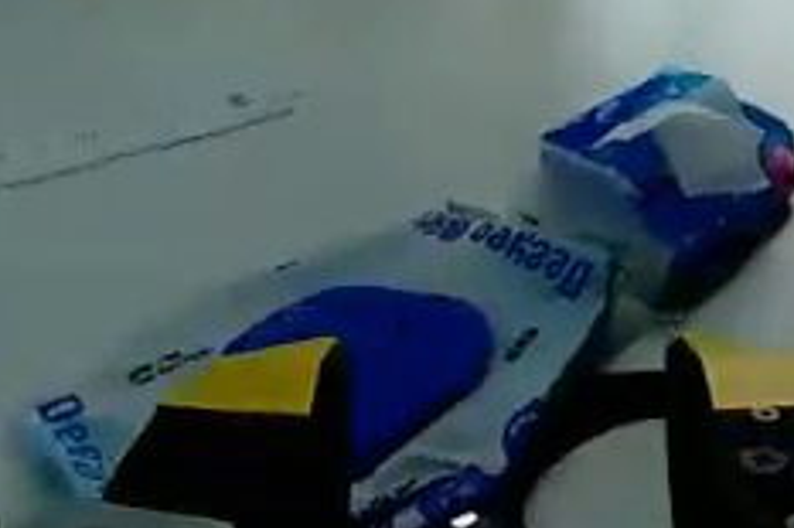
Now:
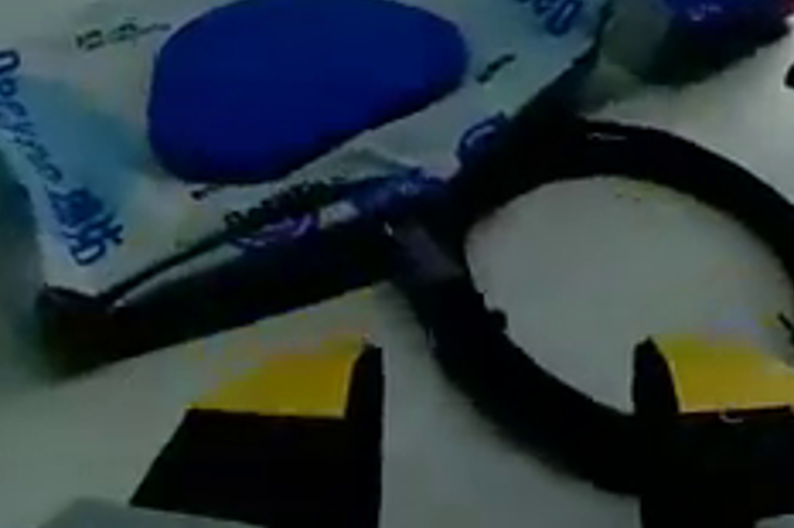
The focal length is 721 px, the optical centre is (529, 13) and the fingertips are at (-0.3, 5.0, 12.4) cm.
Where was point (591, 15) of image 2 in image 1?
[600, 274]
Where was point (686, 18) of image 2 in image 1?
[688, 246]
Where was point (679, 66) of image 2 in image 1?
[691, 289]
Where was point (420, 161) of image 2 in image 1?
[472, 458]
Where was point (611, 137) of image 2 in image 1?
[639, 387]
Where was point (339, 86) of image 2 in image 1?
[382, 392]
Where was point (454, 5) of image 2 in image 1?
[471, 284]
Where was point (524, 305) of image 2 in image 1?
out of view
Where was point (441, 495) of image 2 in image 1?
out of view
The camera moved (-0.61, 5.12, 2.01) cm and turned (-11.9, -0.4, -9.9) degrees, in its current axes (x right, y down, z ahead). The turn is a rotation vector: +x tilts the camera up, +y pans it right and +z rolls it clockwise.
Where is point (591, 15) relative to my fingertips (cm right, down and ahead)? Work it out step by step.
Match in image 1: (600, 274)
Lens distortion: too large to triangulate
Depth ~ 28.8 cm
Right of the camera = (x - centre x) * depth / focal length = (591 - 529) * 28.8 / 721 = 2.5 cm
Down from the camera = (y - centre y) * depth / focal length = (15 - 13) * 28.8 / 721 = 0.1 cm
From the fingertips = (right, down, depth) - fingertips = (2.5, 0.1, 28.8) - (-0.3, 5.0, 12.4) = (2.8, -4.9, 16.4) cm
Between the fingers? no
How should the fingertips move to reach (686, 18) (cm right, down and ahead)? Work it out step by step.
Match in image 1: (688, 246)
Lens distortion: too large to triangulate
Depth ~ 29.8 cm
Right of the camera = (x - centre x) * depth / focal length = (686 - 529) * 29.8 / 721 = 6.5 cm
Down from the camera = (y - centre y) * depth / focal length = (18 - 13) * 29.8 / 721 = 0.2 cm
From the fingertips = (right, down, depth) - fingertips = (6.5, 0.2, 29.8) - (-0.3, 5.0, 12.4) = (6.8, -4.8, 17.4) cm
Between the fingers? no
